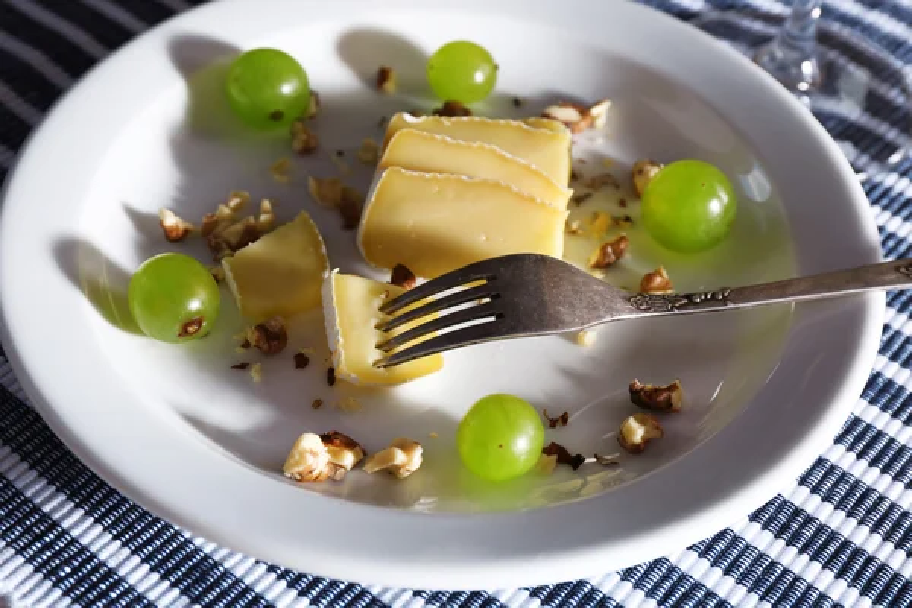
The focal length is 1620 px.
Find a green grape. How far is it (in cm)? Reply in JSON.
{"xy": [689, 205], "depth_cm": 40.2}
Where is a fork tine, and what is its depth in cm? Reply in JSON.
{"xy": [440, 324], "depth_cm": 37.6}
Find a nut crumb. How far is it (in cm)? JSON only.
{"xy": [397, 458], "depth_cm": 35.9}
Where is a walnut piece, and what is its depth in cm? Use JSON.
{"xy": [321, 456], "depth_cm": 35.5}
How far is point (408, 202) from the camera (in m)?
0.403
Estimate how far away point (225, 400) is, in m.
0.377
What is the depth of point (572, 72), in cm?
45.5
